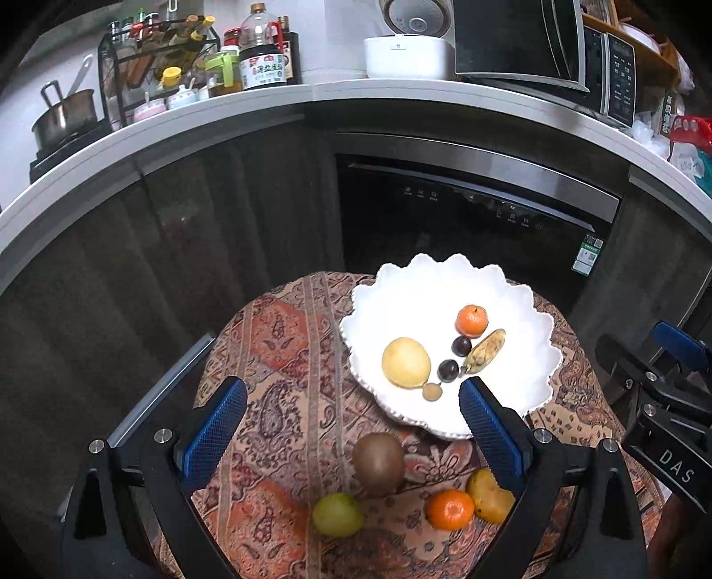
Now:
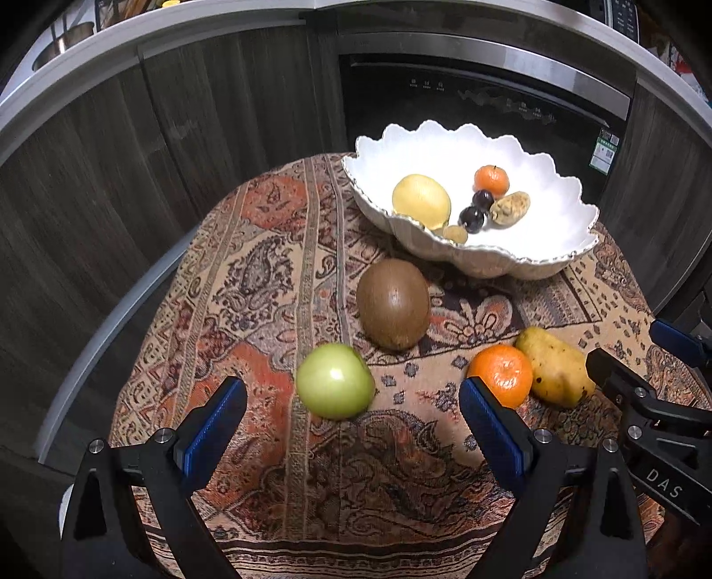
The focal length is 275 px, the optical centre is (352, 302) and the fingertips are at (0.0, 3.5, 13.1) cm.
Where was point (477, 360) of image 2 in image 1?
[434, 500]
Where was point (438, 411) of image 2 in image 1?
[407, 528]
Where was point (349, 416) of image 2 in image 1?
[346, 533]
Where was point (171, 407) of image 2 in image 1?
[215, 518]
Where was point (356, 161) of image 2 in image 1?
[351, 318]
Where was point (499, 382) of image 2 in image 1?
[447, 516]
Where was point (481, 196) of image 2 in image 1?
[460, 343]
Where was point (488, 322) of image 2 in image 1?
[451, 462]
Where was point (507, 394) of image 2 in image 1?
[452, 523]
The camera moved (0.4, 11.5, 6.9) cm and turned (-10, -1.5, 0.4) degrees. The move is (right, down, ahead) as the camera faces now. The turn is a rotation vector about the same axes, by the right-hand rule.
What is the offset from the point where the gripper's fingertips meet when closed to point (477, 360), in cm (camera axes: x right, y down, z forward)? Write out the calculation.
In image 1: (434, 500)
Lens distortion: too large to triangulate
Depth ≈ 16.1 cm
Right of the camera ≈ 8.0 cm
Down from the camera ≈ 3.8 cm
From the fingertips = (right, down, depth) − fingertips = (8.0, 3.8, 16.1) − (0.0, 3.5, 13.1) = (8.0, 0.3, 3.0) cm
If I closed now, would that point be between the fingertips? no
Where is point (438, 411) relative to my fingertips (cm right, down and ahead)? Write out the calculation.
In image 1: (407, 528)
Lens distortion: too large to triangulate
Depth ≈ 16.9 cm
Right of the camera ≈ 5.8 cm
Down from the camera ≈ 7.4 cm
From the fingertips = (right, down, depth) − fingertips = (5.8, 7.4, 16.9) − (0.0, 3.5, 13.1) = (5.8, 3.9, 3.8) cm
If I closed now, would that point be between the fingertips? no
